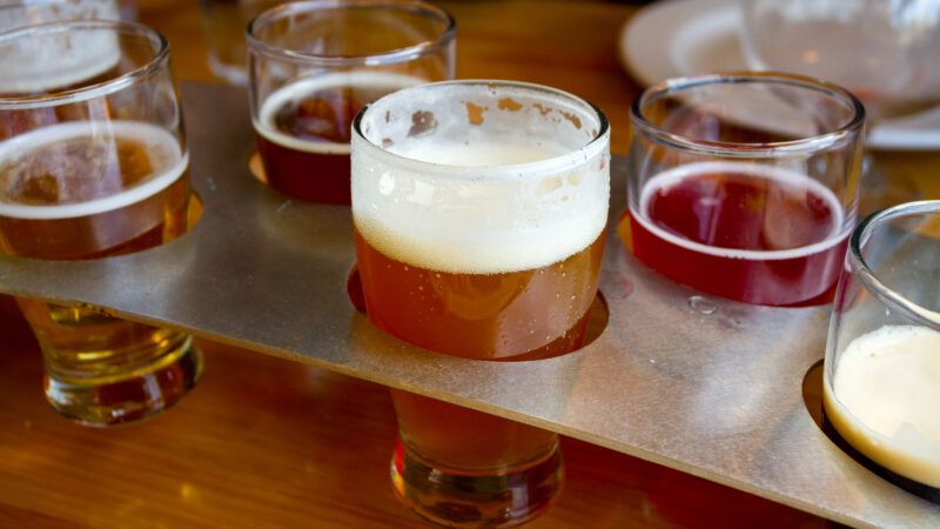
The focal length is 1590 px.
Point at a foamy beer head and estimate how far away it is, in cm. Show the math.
Position in the image: (481, 175)
Edges: (354, 175), (608, 175)
Apparent size = 608 - 354 = 254 px
True size: about 6.1 cm
Depth = focal length * true size / apparent size = 1590 * 6.1 / 254 = 38.2 cm
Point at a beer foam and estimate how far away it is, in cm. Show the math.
Position in the image: (745, 171)
Edges: (639, 199), (851, 227)
Apparent size = sqrt((851 - 639)^2 + (227 - 199)^2) = 214 px
True size: about 5.8 cm
Depth = focal length * true size / apparent size = 1590 * 5.8 / 214 = 43.1 cm
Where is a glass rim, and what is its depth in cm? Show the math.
Position in the image: (495, 168)
Edges: (354, 140), (608, 138)
Apparent size = sqrt((608 - 354)^2 + (140 - 138)^2) = 254 px
True size: about 5.9 cm
Depth = focal length * true size / apparent size = 1590 * 5.9 / 254 = 36.9 cm
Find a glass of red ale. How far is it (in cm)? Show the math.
Position in the image: (745, 185)
Edges: (635, 140), (853, 225)
Apparent size = sqrt((853 - 635)^2 + (225 - 140)^2) = 234 px
True size: about 6.4 cm
Depth = focal length * true size / apparent size = 1590 * 6.4 / 234 = 43.5 cm
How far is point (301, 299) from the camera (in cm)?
42.4
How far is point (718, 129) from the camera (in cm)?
48.5
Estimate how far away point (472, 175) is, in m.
0.367
